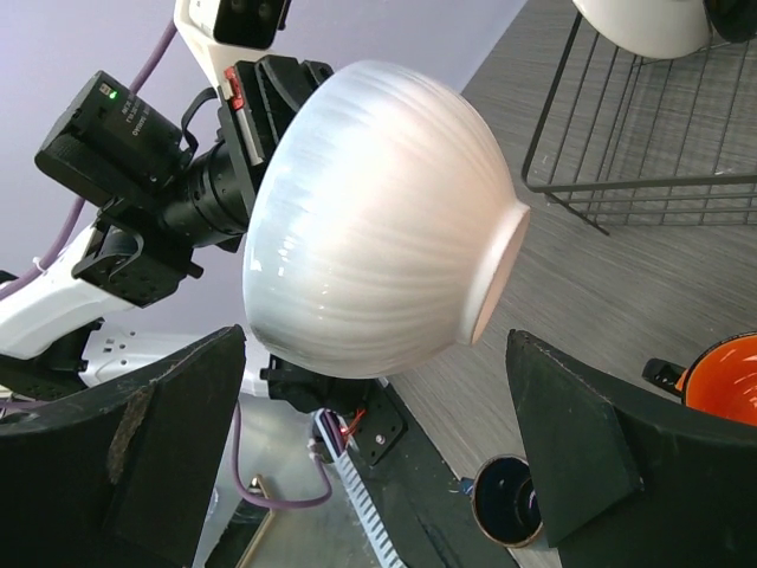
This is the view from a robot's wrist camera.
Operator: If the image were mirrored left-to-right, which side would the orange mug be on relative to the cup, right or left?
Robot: left
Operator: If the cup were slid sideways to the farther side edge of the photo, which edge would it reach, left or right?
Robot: left
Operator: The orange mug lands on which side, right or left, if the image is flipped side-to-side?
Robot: left
